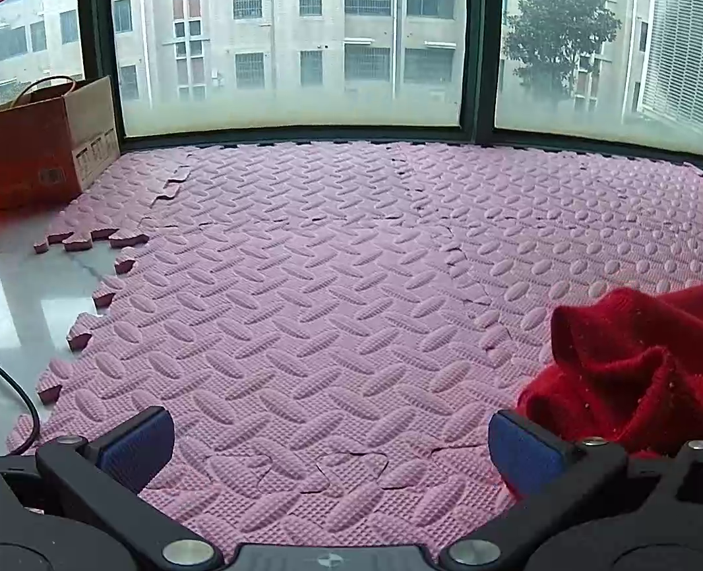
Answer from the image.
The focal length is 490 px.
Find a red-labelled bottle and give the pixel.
Red-labelled bottle not visible.
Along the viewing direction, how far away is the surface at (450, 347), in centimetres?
31 centimetres.
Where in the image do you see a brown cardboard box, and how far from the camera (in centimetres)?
(49, 146), 53 centimetres
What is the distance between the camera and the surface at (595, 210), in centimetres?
53 centimetres.
